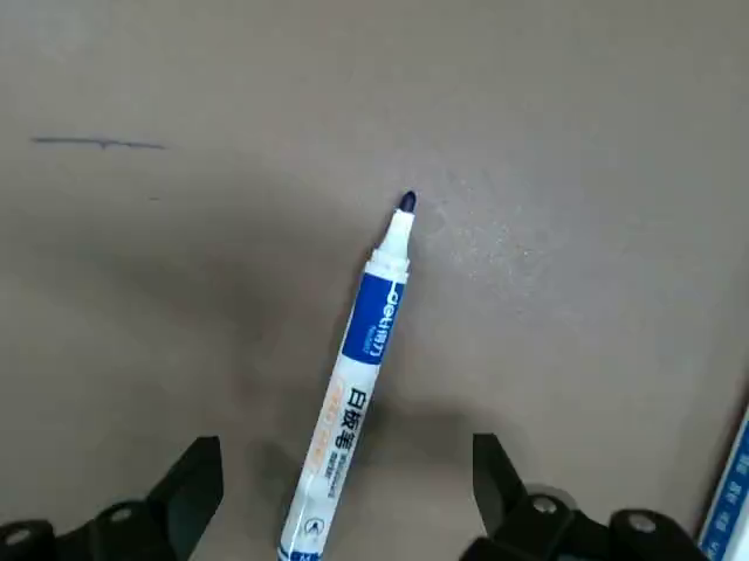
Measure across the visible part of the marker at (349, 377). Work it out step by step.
Real size ≈ 1.4 cm
Edges: (333, 372), (374, 385)
Size in the image = sqrt((374 - 333)^2 + (385 - 372)^2) = 43 px
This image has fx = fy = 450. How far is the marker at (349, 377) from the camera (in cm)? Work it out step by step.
Distance = focal length * real size / size in the image = 450 * 1.4 / 43 = 14.7 cm
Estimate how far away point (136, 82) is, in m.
0.15
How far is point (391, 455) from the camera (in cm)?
16.3
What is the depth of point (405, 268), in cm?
15.0
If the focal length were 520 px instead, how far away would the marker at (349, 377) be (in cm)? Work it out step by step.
Distance = focal length * real size / size in the image = 520 * 1.4 / 43 = 16.9 cm
